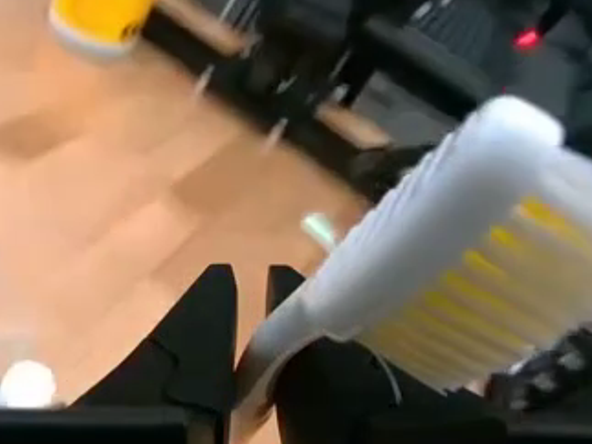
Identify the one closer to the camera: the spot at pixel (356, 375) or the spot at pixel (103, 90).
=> spot at pixel (356, 375)
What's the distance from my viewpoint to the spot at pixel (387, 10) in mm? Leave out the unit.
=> 1012
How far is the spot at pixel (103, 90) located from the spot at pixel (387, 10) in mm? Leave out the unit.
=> 585
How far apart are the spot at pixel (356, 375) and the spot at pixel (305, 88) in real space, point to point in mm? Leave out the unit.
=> 663
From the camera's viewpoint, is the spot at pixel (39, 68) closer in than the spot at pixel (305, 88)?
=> Yes.
